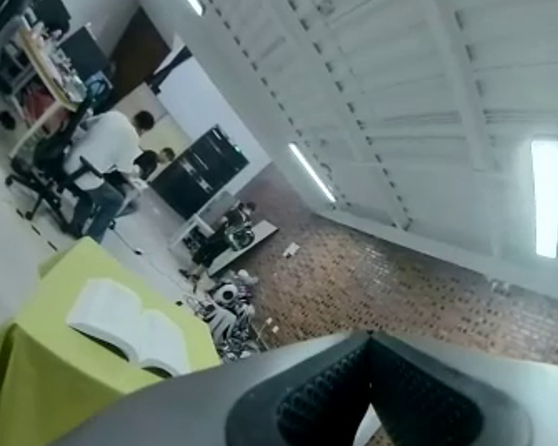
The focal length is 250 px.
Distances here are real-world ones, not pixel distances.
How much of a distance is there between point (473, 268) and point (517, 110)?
6.449ft

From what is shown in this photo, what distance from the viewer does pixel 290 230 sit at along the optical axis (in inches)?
226.57

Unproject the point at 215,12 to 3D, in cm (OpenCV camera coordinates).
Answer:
(-120.3, -316.4, 335.0)

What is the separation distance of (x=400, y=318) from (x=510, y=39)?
117.63 inches

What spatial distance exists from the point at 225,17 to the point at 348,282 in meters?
4.42

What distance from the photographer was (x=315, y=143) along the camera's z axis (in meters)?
4.11

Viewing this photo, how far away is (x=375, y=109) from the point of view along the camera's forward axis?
7.920ft

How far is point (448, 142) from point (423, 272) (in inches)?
68.96

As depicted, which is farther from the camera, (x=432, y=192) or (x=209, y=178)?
(x=209, y=178)

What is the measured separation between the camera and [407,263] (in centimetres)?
315.3

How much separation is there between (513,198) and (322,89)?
7.721 ft

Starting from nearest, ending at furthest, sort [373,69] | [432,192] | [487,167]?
[487,167] < [373,69] < [432,192]

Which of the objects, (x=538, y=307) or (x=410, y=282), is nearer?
(x=538, y=307)

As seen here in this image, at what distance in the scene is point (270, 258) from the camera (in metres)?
5.50

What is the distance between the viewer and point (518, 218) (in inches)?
70.94

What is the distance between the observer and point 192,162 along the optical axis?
367.58 inches

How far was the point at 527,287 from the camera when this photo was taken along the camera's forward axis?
5.889ft

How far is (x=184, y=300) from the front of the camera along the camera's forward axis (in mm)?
3433

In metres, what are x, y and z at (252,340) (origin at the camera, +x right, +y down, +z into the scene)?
(-0.502, 1.909, 4.143)

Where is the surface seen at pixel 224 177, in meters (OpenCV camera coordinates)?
(-2.104, -1.694, 9.843)

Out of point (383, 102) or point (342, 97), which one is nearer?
point (383, 102)

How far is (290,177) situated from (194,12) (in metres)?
3.41

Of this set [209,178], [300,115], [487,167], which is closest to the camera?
[487,167]
